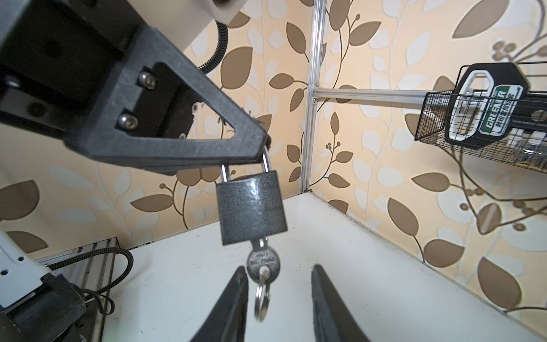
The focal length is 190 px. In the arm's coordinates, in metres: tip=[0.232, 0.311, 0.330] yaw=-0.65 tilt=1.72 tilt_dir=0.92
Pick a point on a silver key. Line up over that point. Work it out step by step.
Silver key: at (263, 260)
Spot straight below the gripper: (278, 275)
Error right in the image ~ -0.008 m
Error up in the image ~ -0.001 m
Image right, in the arm's axes = (cos(yaw), sin(yaw)) = (cos(-0.65), sin(-0.65)) = (0.796, -0.605)
Image up, in the arm's axes = (-sin(yaw), cos(yaw)) = (0.605, 0.796)
Move = error right * image right + error up * image up = -0.008 * (0.796, -0.605) + (-0.001) * (0.605, 0.796) = (-0.007, 0.004) m
New position = tip + move = (0.232, 0.311) + (-0.007, 0.004) = (0.225, 0.315) m
Distance to move = sqrt((-0.007)**2 + 0.004**2) = 0.008 m
Lined up before moving (within 0.02 m)? 0.008 < 0.02, so yes
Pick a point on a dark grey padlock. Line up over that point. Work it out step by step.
Dark grey padlock: at (251, 207)
Spot straight below the gripper: (278, 275)
Error right in the image ~ -0.013 m
Error up in the image ~ 0.006 m
Image right, in the arm's axes = (cos(yaw), sin(yaw)) = (cos(-0.65), sin(-0.65)) = (0.796, -0.605)
Image up, in the arm's axes = (-sin(yaw), cos(yaw)) = (0.605, 0.796)
Move = error right * image right + error up * image up = -0.013 * (0.796, -0.605) + 0.006 * (0.605, 0.796) = (-0.007, 0.013) m
New position = tip + move = (0.232, 0.311) + (-0.007, 0.013) = (0.225, 0.324) m
Distance to move = sqrt((-0.007)**2 + 0.013**2) = 0.015 m
Lined up before moving (within 0.02 m)? 0.015 < 0.02, so yes
